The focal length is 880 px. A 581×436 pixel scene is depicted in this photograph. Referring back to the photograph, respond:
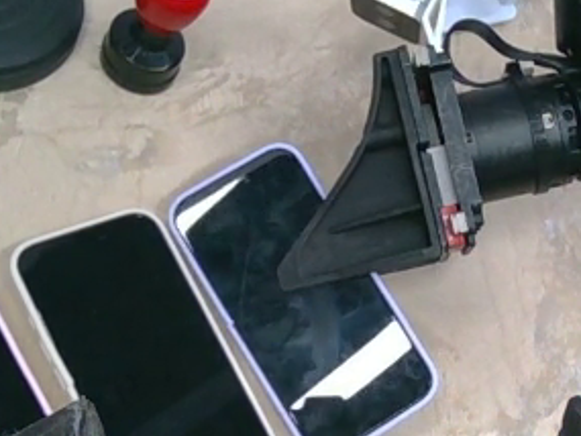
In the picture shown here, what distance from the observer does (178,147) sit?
1.549ft

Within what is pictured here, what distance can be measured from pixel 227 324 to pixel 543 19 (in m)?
0.372

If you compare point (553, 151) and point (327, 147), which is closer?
point (553, 151)

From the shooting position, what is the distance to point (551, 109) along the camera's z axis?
40.2cm

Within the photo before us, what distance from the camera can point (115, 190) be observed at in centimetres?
44.6

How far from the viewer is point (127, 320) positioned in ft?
1.331

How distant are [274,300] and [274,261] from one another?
0.070 feet

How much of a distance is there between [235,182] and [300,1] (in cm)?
15.1

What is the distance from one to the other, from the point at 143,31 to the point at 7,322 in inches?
6.31

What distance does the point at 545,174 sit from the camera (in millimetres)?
414

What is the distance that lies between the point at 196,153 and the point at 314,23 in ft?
0.434

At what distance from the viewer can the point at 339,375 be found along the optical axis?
43.9 cm

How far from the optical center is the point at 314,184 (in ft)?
1.587

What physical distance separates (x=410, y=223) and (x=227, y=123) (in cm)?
13.2

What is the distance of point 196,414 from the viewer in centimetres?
39.8

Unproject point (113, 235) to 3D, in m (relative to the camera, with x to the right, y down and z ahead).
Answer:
(-0.081, 0.009, 0.422)

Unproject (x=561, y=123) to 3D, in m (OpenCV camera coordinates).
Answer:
(0.127, -0.044, 0.401)

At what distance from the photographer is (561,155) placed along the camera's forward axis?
0.406 metres

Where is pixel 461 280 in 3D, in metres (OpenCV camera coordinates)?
(0.102, 0.037, 0.508)
